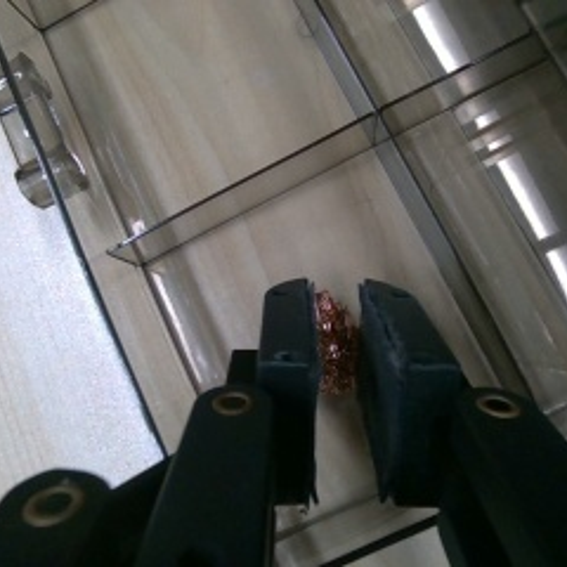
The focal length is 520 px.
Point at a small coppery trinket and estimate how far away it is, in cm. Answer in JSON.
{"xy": [336, 327], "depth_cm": 9.6}
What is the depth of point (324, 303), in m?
0.097
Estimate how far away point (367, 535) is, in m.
0.116
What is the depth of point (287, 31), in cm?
13.2
